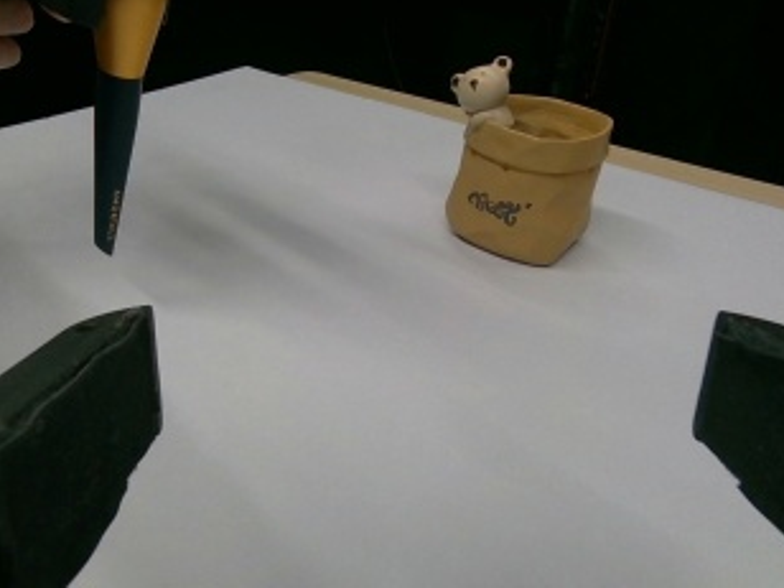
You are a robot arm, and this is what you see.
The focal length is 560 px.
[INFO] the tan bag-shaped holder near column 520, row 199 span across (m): 0.074
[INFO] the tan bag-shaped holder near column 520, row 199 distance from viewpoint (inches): 11.8
